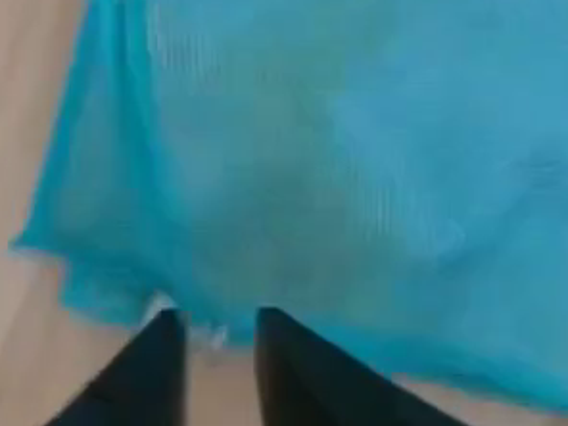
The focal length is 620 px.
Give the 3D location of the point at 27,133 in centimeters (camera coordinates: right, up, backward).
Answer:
(-6.9, 2.2, -15.8)

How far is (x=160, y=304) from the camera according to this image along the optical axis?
16.0 centimetres

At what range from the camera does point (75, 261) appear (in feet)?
0.515

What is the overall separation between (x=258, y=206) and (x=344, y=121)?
1.30 inches

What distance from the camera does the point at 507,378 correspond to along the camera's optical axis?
0.574ft

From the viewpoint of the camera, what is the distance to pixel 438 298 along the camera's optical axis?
0.571 feet

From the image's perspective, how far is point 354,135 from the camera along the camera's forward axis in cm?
17.5

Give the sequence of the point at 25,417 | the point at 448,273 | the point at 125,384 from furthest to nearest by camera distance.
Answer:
the point at 448,273, the point at 25,417, the point at 125,384

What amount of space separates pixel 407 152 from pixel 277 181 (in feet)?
0.119

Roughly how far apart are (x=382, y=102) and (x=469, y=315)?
61mm

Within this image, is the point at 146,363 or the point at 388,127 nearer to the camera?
the point at 146,363

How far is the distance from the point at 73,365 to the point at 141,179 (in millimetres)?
52

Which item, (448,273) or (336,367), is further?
(448,273)

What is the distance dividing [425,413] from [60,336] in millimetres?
111

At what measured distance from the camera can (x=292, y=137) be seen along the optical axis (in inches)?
6.77

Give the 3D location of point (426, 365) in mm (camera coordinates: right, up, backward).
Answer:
(37, -40, -171)

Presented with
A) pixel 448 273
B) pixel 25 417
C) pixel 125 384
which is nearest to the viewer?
pixel 125 384

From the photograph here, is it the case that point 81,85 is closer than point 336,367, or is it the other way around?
point 336,367

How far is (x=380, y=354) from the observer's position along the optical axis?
0.169m

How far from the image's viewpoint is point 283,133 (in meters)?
0.171

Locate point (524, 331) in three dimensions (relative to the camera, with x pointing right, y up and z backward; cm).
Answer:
(6.2, -3.1, -17.7)

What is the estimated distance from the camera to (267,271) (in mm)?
166
